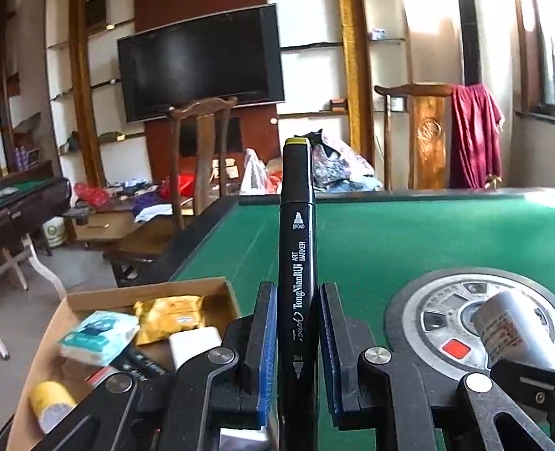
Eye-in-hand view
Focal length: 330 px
Q: Find a carved wooden chair. Give the pixel, then the depth in cm.
A: [201, 143], 108 cm
Q: Find the maroon cloth. Give the pixel, then the depth in cm.
A: [475, 134], 109 cm
